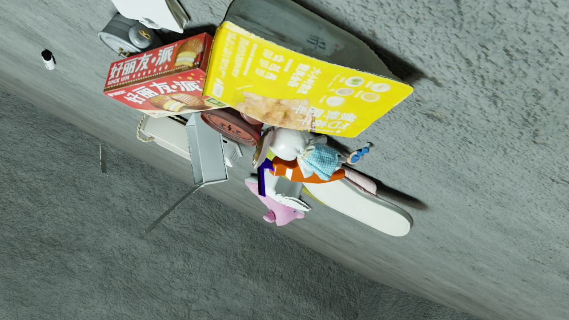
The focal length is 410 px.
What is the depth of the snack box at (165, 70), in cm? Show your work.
Opposite edges: (103, 91), (206, 70)
Actual span ≈ 16.9 cm
Span in pixels = √((206 − 103)² + (91 − 70)²) = 105 px
Distance = focal length × actual span / span in pixels = 410 × 16.9 / 105 = 66.0 cm
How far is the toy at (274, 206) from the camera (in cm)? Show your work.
Opposite edges: (247, 177), (301, 218)
Actual span ≈ 24.0 cm
Span in pixels = √((301 − 247)² + (218 − 177)²) = 68 px
Distance = focal length × actual span / span in pixels = 410 × 24.0 / 68 = 144.7 cm
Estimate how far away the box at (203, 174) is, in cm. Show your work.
Opposite edges: (194, 112), (143, 238)
Actual span ≈ 31.2 cm
Span in pixels = √((194 − 143)² + (238 − 112)²) = 136 px
Distance = focal length × actual span / span in pixels = 410 × 31.2 / 136 = 94.1 cm
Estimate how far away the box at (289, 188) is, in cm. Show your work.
Opposite edges: (265, 189), (310, 208)
Actual span ≈ 12.7 cm
Span in pixels = √((310 − 265)² + (208 − 189)²) = 49 px
Distance = focal length × actual span / span in pixels = 410 × 12.7 / 49 = 106.3 cm
